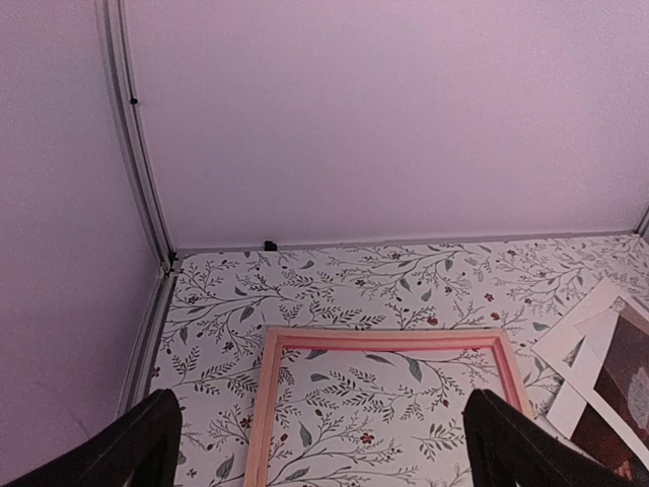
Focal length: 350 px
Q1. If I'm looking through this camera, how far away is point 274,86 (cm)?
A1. 45.3 cm

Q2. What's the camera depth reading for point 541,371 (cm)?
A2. 39.4 cm

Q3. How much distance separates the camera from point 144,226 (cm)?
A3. 53.0 cm

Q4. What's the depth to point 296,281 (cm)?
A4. 53.6 cm

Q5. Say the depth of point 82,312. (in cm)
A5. 33.6 cm

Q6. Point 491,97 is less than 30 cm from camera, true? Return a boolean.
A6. false

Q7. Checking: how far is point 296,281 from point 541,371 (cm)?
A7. 39.4 cm

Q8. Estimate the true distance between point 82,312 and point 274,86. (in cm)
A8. 38.9 cm

